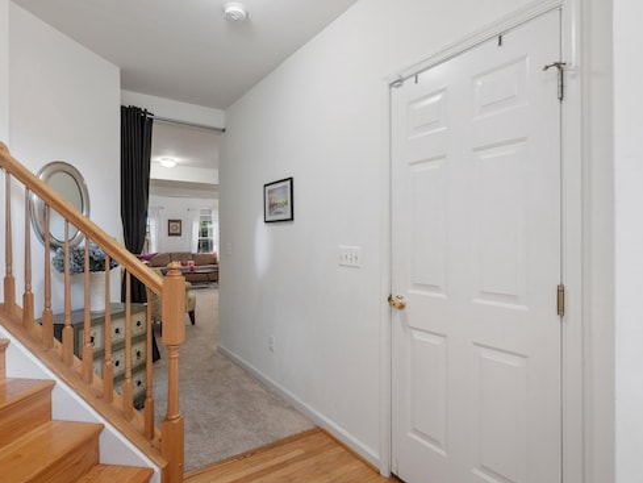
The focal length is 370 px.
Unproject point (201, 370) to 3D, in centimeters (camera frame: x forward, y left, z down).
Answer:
(333, 109, 118)

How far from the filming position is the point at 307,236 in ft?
8.33

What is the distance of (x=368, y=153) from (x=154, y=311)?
325 cm

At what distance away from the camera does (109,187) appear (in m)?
2.97

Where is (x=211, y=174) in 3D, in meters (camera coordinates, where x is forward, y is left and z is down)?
(7.54, 2.25, -1.36)

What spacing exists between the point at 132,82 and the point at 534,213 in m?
3.34

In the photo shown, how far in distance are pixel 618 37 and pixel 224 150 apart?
3.65 meters

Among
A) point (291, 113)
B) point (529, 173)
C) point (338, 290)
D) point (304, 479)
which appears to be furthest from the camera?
point (291, 113)

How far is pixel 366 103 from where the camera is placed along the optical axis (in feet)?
6.65

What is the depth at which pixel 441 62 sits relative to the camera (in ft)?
5.28

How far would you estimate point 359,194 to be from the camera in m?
2.06

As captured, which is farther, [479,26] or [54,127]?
[54,127]

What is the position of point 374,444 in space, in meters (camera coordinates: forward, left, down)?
(1.95, -0.29, 1.10)

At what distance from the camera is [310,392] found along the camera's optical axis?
248 centimetres

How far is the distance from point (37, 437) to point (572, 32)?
8.37 ft

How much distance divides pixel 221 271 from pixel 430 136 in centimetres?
277

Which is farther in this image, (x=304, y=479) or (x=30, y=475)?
(x=304, y=479)

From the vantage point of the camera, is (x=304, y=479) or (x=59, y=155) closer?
(x=304, y=479)

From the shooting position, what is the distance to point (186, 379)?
122 inches

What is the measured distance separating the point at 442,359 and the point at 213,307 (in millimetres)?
5736

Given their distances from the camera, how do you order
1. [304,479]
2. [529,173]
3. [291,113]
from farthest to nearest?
1. [291,113]
2. [304,479]
3. [529,173]

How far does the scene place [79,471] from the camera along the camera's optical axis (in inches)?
61.3

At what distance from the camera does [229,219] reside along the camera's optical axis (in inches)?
145
